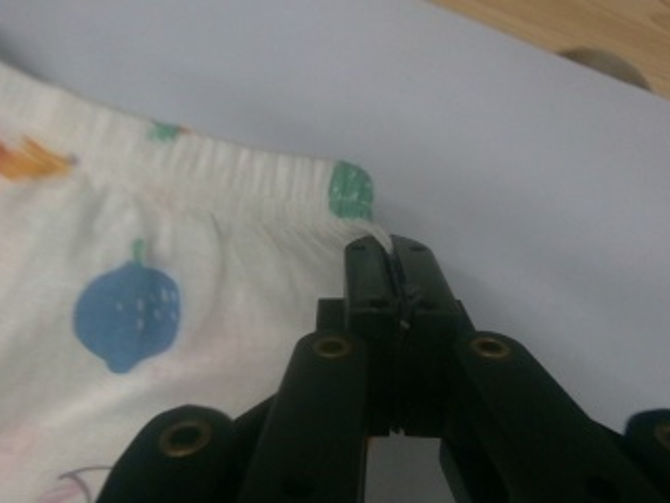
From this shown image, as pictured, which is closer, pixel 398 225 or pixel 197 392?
pixel 197 392

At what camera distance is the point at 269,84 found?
166 millimetres

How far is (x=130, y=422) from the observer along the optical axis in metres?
0.097

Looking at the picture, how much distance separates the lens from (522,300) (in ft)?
0.448

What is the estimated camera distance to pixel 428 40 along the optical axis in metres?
0.177

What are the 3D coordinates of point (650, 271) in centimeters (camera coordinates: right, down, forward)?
(9.9, 0.6, 14.1)

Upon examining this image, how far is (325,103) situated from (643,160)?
0.374 feet

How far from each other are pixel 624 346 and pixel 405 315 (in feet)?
0.300

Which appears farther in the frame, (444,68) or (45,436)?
(444,68)

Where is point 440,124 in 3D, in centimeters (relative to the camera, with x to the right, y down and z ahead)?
(3.8, -4.5, 16.1)

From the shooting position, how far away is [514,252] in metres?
0.142

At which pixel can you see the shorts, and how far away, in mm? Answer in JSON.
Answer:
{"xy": [84, 283], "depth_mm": 119}

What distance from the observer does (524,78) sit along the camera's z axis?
0.560 feet

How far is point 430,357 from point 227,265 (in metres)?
0.066

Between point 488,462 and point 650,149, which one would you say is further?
point 650,149

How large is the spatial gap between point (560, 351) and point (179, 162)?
0.410ft

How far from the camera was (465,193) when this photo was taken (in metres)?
0.150

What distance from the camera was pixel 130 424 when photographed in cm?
9.7
